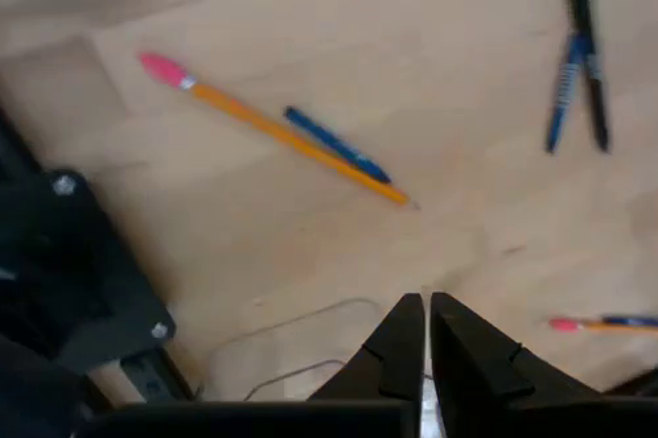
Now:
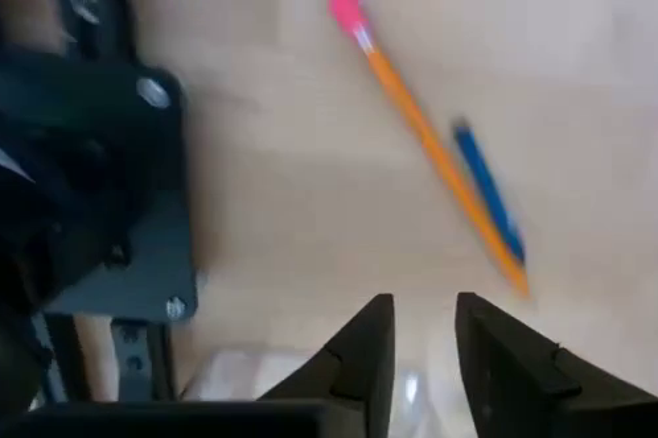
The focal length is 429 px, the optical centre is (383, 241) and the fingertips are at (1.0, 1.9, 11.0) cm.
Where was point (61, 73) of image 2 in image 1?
out of view
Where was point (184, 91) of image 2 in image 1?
[88, 177]
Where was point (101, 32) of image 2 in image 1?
[7, 163]
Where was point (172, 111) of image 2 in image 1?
[84, 192]
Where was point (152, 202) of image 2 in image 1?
[110, 266]
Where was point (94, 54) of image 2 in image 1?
[12, 180]
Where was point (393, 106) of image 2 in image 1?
[236, 118]
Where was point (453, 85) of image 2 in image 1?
[270, 85]
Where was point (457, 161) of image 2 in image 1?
[303, 134]
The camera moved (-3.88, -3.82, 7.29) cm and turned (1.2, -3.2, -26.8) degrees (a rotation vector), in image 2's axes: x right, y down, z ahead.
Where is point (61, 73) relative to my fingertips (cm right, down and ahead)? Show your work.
In image 1: out of view, so can't triangulate
Depth ≈ 16.5 cm
Right of the camera ≈ -12.6 cm
Down from the camera ≈ -6.6 cm
Offset = (right, down, depth) − fingertips = (-12.6, -6.6, 16.5) − (1.0, 1.9, 11.0) = (-13.6, -8.5, 5.5) cm
Between the fingers? no
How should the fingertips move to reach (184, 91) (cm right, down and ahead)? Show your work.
In image 1: (88, 177)
Lens distortion: small, but there's too little parallax to triangulate reliably
Depth ≈ 19.4 cm
Right of the camera = (x − centre x) × depth / focal length = (184 − 383) × 19.4 / 429 = -9.0 cm
Down from the camera = (y − centre y) × depth / focal length = (91 − 241) × 19.4 / 429 = -6.8 cm
Offset = (right, down, depth) − fingertips = (-9.0, -6.8, 19.4) − (1.0, 1.9, 11.0) = (-10.0, -8.7, 8.4) cm
Between the fingers? no
